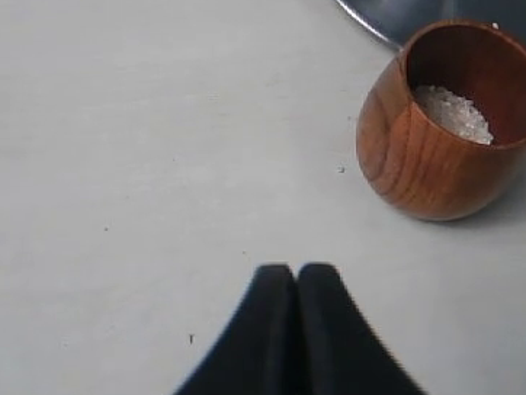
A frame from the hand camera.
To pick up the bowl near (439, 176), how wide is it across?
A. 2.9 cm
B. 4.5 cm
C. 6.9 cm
C
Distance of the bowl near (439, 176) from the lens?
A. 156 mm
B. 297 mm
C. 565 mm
B
